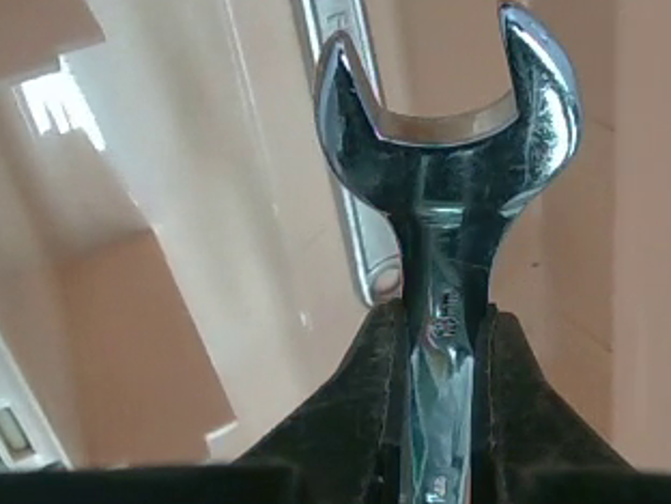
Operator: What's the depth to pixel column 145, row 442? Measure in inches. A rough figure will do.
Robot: About 8 inches
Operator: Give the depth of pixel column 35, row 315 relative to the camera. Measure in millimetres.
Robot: About 202 millimetres
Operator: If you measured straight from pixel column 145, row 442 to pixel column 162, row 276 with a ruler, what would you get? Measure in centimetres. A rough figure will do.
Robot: About 7 centimetres
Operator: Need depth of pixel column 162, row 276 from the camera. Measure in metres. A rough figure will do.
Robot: About 0.27 metres
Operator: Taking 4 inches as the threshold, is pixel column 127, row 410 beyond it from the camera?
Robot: Yes
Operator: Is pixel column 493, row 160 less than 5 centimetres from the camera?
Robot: No
